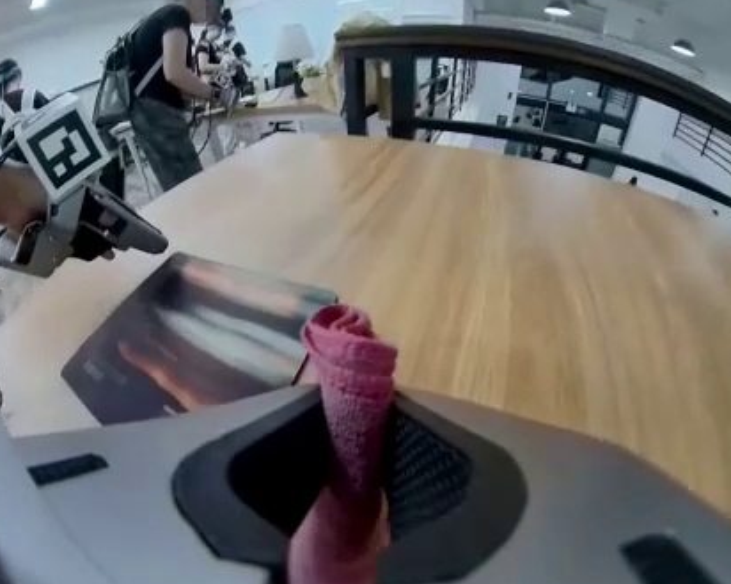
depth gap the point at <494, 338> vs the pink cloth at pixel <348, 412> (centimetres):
12.1
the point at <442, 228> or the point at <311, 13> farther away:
point at <311, 13>
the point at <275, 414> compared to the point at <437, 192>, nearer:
point at <275, 414>
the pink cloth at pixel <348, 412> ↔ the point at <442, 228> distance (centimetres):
27.3
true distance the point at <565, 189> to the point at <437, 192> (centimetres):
23.8
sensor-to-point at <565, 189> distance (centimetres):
37.4
